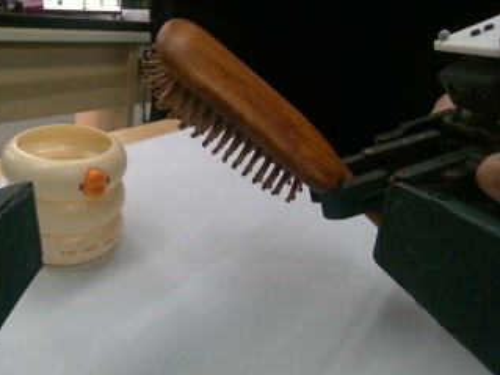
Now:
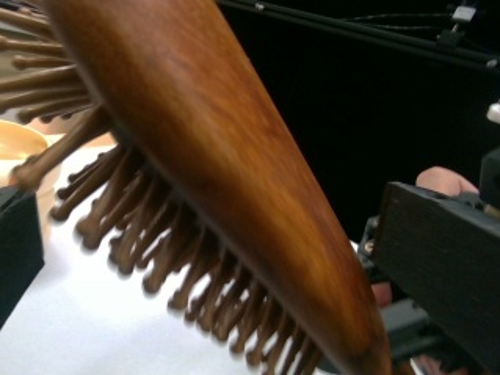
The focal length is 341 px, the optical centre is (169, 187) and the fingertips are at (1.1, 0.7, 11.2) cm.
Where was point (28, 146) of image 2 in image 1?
[93, 145]
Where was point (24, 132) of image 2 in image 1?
[88, 132]
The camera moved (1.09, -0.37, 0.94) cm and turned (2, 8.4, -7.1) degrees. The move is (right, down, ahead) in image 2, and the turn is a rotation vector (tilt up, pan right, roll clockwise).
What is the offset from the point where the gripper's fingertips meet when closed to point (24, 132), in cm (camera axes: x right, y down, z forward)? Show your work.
Same point in image 1: (88, 132)
Lens distortion: small
Corrected for the turn = (88, 132) rotated by (-2, -8.4, 7.1) degrees = (41, 129)
Parallax in x = 41 - 24 = 17 px
Pixels from centre = 41 - 169 = -128 px
Depth = (focal length * move right - pixels from centre * move ahead) / parallax = (341 * 1.09 - (-128) * 0.94) / 17 = (371.69 - (-120.32)) / 17 = 492.01 / 17 = 28.9 cm
Right of the camera = (x - centre x) * depth / focal length = (24 - 169) * 28.9 / 341 = -12.3 cm
Down from the camera = (y - centre y) * depth / focal length = (132 - 187) * 28.9 / 341 = -4.7 cm
Offset = (right, down, depth) - fingertips = (-12.3, -4.7, 28.9) - (1.1, 0.7, 11.2) = (-13.4, -5.4, 17.7) cm
Is that point where the fingertips would close? no
